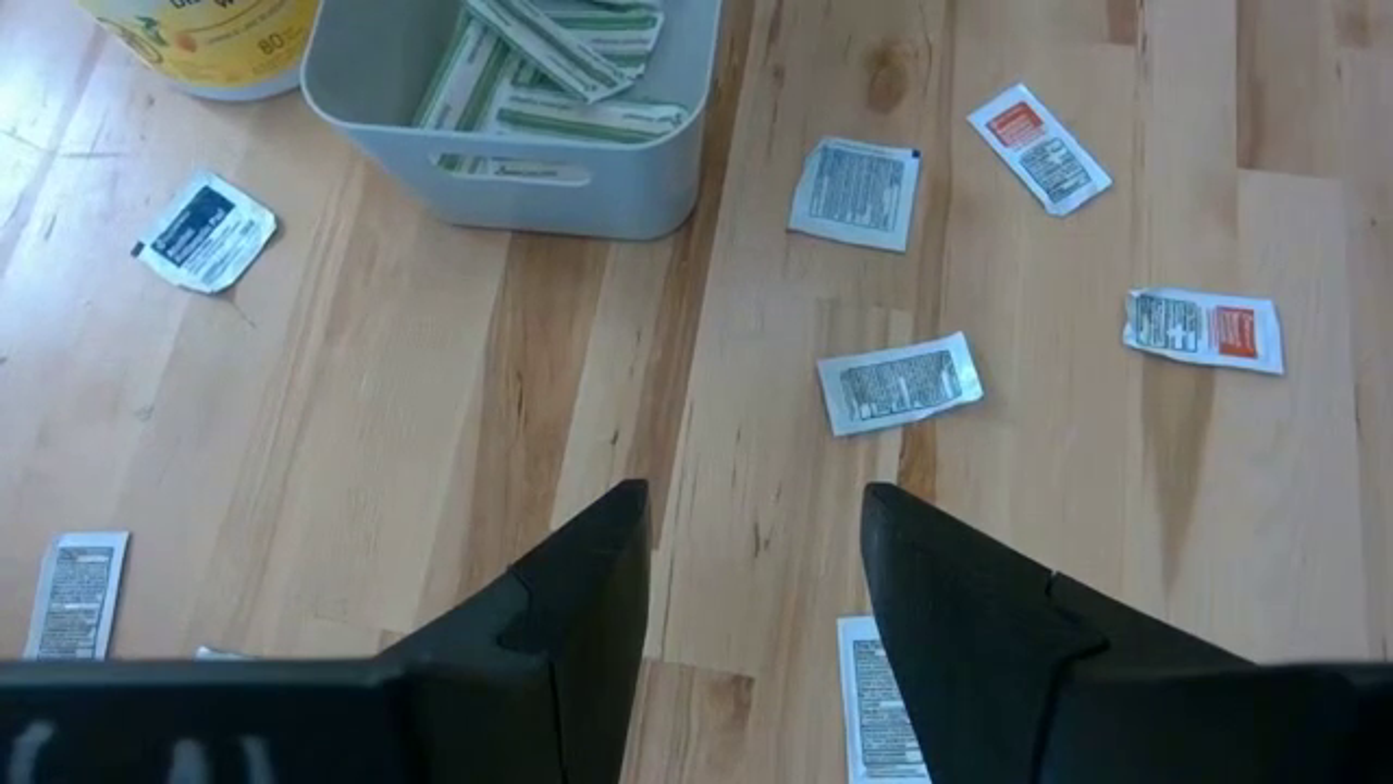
Measured end to end, the small white packet at (1017,127) is approximately 6.1 cm.
The small white packet at (1017,127) sits 31.2 cm from the camera.
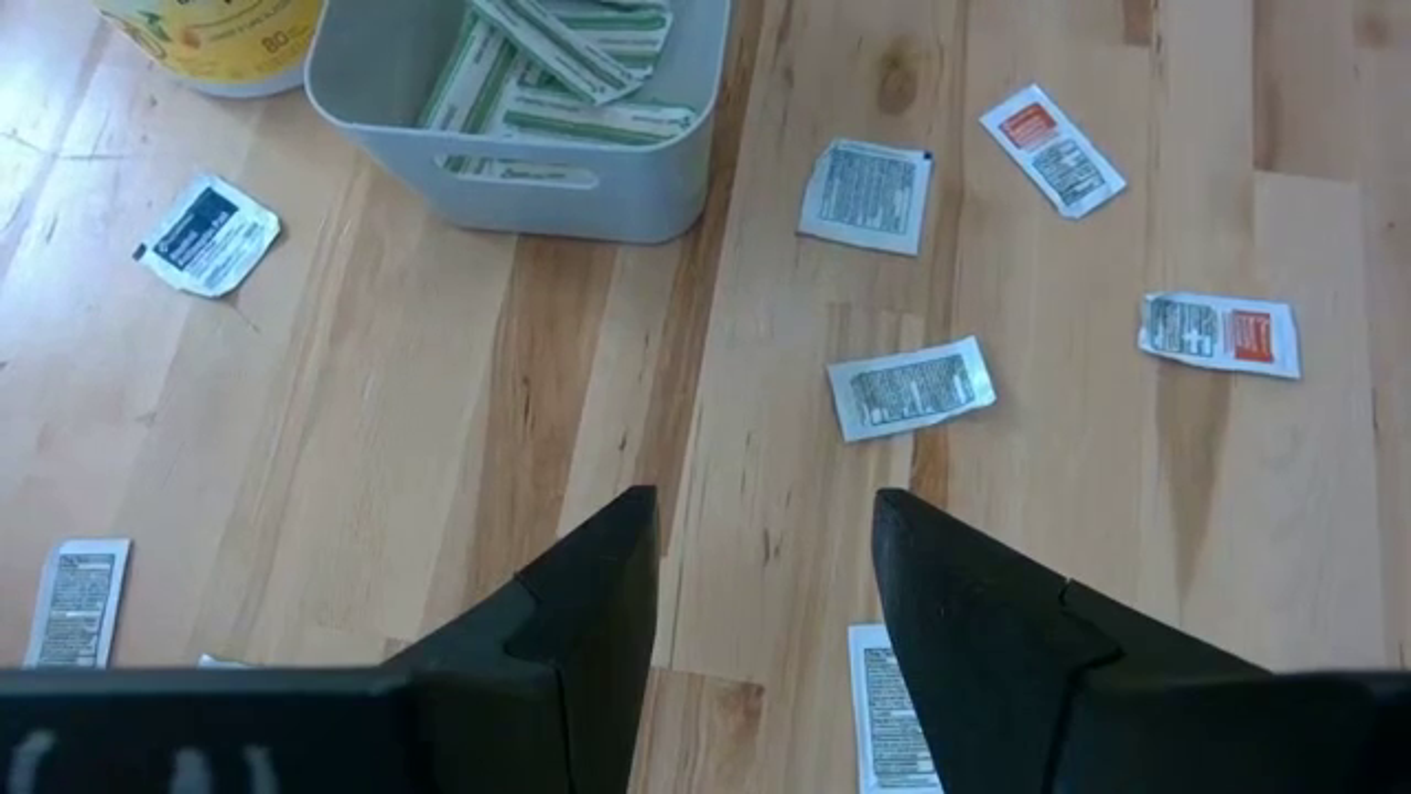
The small white packet at (1213,331) sits 28.7 cm from the camera.
